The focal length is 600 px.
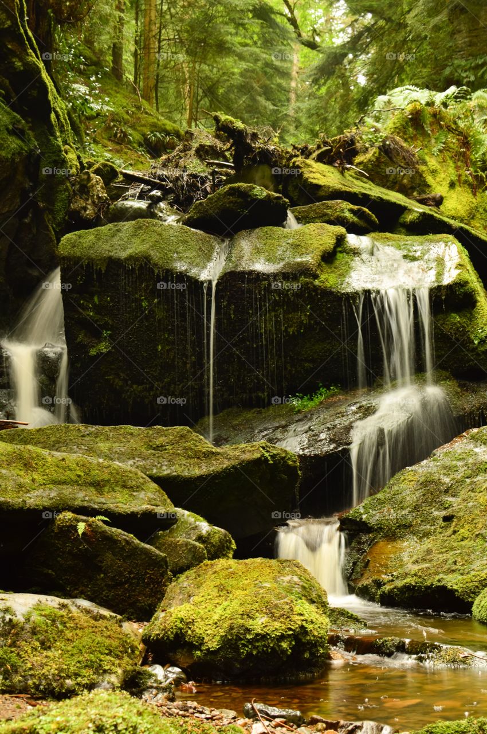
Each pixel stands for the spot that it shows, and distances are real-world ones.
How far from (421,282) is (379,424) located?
8.94 ft

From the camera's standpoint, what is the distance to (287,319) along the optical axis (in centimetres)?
1012

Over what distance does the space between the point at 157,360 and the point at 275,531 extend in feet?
12.9

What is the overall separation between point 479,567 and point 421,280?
584 centimetres

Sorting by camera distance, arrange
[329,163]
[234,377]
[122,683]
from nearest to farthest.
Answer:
[122,683] → [234,377] → [329,163]

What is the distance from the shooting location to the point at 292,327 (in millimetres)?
10148

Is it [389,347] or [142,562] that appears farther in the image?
[389,347]

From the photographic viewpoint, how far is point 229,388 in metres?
10.5

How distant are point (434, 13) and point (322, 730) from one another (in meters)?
18.7

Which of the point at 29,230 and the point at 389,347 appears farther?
the point at 29,230

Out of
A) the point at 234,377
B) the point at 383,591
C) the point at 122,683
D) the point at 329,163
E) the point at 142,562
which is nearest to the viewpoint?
the point at 122,683

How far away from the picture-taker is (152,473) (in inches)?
238

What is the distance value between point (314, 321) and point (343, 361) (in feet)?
2.85

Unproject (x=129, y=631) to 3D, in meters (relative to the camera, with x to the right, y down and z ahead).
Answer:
(-0.69, 1.60, 3.65)

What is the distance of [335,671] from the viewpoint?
12.0 ft

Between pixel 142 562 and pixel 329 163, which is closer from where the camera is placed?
pixel 142 562

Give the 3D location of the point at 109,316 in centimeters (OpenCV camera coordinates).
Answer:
(-229, -86, 1030)

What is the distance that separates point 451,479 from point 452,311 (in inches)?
153

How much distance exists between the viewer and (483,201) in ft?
48.4

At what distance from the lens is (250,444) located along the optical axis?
262 inches

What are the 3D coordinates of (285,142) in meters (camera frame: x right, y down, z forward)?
(1.64, -8.76, 23.48)

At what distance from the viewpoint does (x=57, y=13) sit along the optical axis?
13961mm

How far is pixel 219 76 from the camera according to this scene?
73.2 ft
